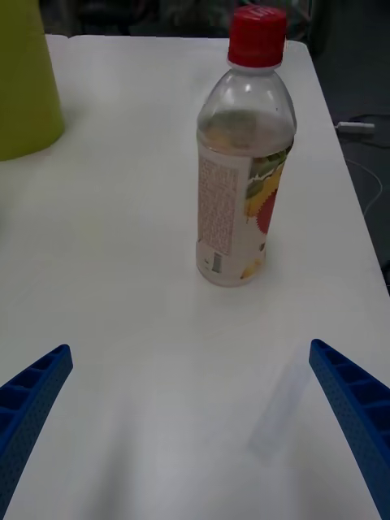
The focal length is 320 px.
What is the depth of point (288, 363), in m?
0.26
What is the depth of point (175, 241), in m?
0.35
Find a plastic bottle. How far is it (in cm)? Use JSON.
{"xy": [244, 175], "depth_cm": 21.3}
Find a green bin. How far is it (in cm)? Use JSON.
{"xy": [24, 77], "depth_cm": 39.8}
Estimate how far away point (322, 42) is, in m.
2.27
